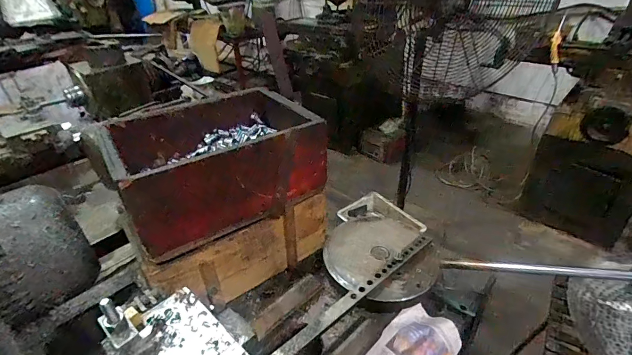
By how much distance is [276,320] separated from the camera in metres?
0.538

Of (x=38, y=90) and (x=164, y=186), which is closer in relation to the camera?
(x=164, y=186)

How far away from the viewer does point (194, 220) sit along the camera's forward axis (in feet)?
1.880

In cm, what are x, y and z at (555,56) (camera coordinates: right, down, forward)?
(111.6, -56.5, 165.7)

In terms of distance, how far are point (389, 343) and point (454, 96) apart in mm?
2456

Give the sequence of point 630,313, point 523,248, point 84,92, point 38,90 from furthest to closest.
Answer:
1. point 38,90
2. point 523,248
3. point 84,92
4. point 630,313

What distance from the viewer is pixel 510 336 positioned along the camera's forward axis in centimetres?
133.6

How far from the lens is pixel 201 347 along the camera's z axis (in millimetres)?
414

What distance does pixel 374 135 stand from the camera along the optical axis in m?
2.699

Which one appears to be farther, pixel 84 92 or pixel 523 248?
pixel 523 248

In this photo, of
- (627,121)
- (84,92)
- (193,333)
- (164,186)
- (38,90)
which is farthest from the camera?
(38,90)

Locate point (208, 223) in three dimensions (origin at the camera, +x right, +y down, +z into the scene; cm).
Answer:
(-17.8, 7.7, 58.9)

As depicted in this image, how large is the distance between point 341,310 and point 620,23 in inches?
74.40

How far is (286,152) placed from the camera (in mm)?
607

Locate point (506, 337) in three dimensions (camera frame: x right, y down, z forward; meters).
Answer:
(0.718, 0.605, 1.342)

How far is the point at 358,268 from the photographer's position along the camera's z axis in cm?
57.7

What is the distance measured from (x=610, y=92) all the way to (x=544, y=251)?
80.0 cm

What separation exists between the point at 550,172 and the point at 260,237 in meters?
1.740

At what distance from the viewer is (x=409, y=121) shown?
2.585 metres

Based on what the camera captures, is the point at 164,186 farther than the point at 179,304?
Yes

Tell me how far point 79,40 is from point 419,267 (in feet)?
8.759

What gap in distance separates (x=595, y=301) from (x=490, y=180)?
1.641 meters

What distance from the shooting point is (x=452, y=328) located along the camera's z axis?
61.4 cm
